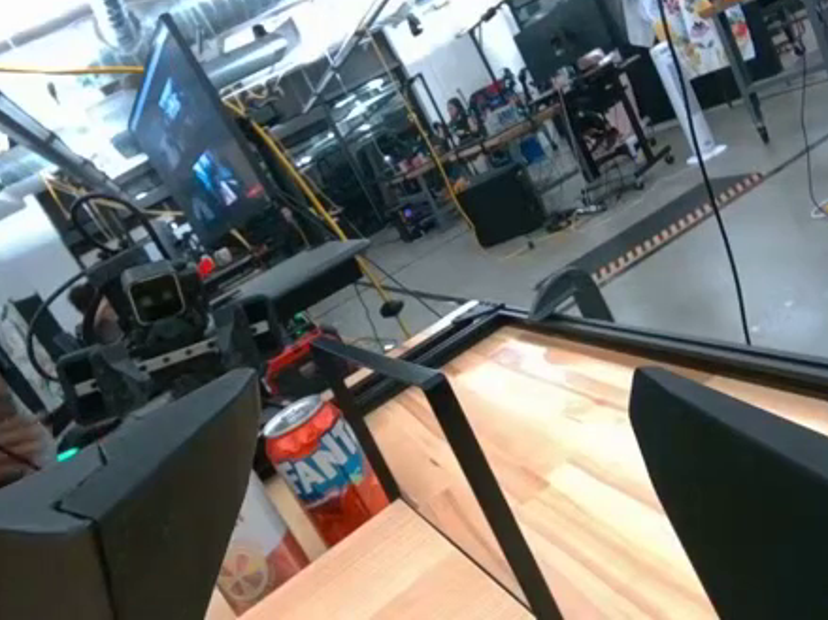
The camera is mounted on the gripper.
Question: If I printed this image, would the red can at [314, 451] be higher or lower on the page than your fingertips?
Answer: The red can at [314, 451] is lower in the image.

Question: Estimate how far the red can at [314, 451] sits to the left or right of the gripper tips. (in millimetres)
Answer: Estimate: 72 millimeters left.

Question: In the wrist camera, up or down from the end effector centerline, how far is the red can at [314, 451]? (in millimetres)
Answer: A correction of 223 millimeters down.

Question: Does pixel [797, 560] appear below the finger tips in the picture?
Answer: Yes.

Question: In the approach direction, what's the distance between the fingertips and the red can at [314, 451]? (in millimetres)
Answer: I'd say 288 millimeters.

